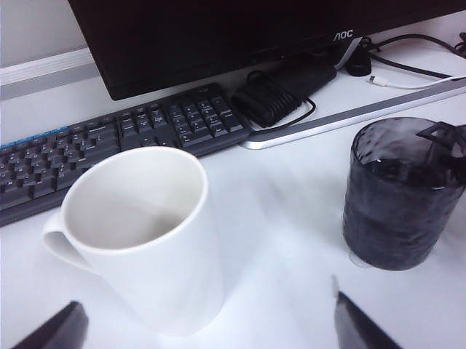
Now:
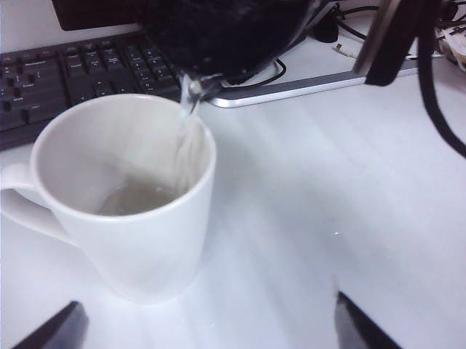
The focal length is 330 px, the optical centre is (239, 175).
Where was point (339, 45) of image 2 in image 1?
[373, 77]
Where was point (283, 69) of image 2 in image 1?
[313, 107]
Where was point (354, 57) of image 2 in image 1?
[388, 86]
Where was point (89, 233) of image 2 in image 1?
[100, 265]
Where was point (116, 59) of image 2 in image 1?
[161, 118]
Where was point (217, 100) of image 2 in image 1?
[249, 143]
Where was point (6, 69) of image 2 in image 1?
[75, 136]
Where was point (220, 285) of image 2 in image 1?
[242, 319]
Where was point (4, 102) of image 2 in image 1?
[71, 163]
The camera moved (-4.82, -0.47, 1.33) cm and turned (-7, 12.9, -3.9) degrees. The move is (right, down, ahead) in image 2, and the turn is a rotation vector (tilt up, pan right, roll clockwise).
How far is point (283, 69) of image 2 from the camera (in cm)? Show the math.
Match in image 1: (313, 107)
Lens distortion: small
Without the rotation = (313, 107) rotated by (7, -12.9, 3.9) degrees = (244, 69)
Parallax in x = 244 − 283 = -39 px
Pixels from centre = 244 − 239 = 5 px
Depth = (focal length × move right − pixels from centre × move ahead) / parallax = (330 × (-4.82) − 5 × 1.33) / (-39) = (-1590.6 − 6.65) / (-39) = -1597.25 / (-39) = 41.0 cm
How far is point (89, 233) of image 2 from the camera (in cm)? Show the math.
Match in image 1: (100, 265)
Lens distortion: small
Without the rotation = (100, 265) rotated by (7, -12.9, 3.9) degrees = (1, 219)
Parallax in x = 1 − 89 = -88 px
Pixels from centre = 1 − 239 = -238 px
Depth = (focal length × move right − pixels from centre × move ahead) / parallax = (330 × (-4.82) − (-238) × 1.33) / (-88) = (-1590.6 − (-316.54)) / (-88) = -1274.06 / (-88) = 14.5 cm
